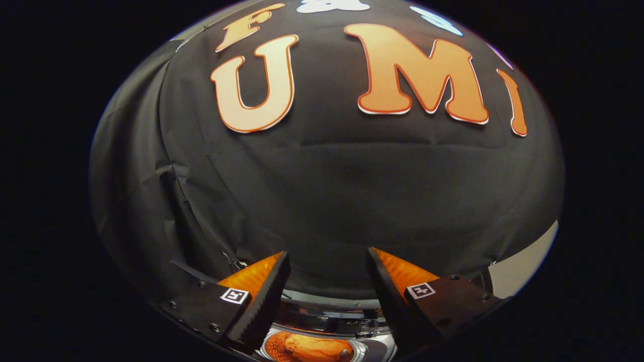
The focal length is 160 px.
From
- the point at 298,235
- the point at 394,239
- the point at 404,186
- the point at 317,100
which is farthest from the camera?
the point at 298,235

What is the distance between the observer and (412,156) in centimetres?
39.1

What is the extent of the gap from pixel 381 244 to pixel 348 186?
28.5 centimetres

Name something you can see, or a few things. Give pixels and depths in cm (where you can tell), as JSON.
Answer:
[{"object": "washer", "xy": [327, 313]}, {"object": "black cloth wall", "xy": [322, 191], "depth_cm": 50.8}, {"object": "clothes", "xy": [314, 348]}, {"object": "pale panel", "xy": [520, 269]}]

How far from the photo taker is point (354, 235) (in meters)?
0.555

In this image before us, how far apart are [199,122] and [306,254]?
792mm

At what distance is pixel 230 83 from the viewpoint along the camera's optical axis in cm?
37.9

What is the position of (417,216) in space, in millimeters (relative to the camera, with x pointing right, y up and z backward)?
(293, -109, -468)

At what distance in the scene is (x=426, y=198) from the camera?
17.15 inches

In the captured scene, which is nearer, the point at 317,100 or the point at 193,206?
the point at 317,100

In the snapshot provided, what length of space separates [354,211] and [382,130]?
0.958 feet

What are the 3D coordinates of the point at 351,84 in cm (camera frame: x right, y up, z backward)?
(6.2, 29.4, -32.9)

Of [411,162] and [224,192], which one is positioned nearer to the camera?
[411,162]

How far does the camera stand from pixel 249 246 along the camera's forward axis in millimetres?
708

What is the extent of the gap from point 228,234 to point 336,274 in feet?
1.861

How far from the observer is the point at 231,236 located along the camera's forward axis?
69.4cm

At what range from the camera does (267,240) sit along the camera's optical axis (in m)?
0.686

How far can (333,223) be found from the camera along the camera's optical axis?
55.5 centimetres
